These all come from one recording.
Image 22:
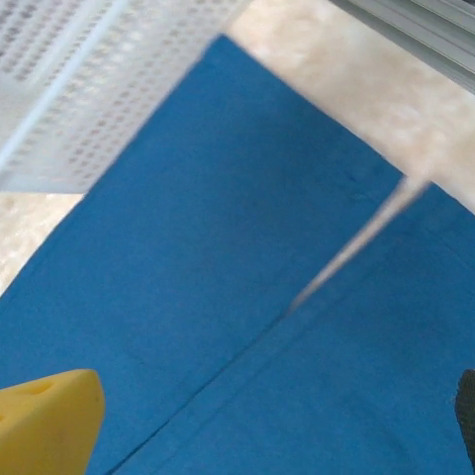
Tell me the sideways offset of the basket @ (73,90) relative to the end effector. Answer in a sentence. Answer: That's 14.6 centimeters to the left.
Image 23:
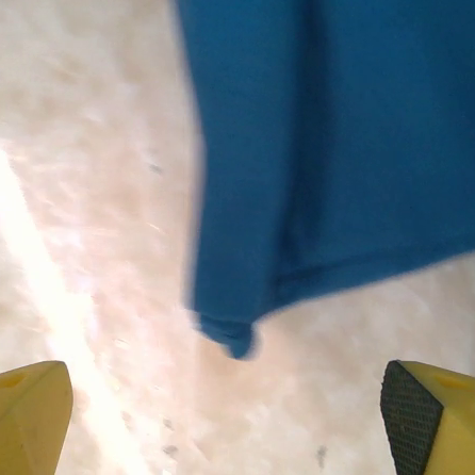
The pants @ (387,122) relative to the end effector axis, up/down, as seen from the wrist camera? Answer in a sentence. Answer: It's 2.5 centimeters up.
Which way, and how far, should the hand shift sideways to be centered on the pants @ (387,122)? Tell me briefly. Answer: Best guess: 8.4 centimeters to the right.
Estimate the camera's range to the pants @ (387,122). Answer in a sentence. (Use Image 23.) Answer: It's about 21.9 centimeters away.
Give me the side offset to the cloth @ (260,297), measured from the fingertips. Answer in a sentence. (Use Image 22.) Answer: I'd say 1.4 centimeters to the left.
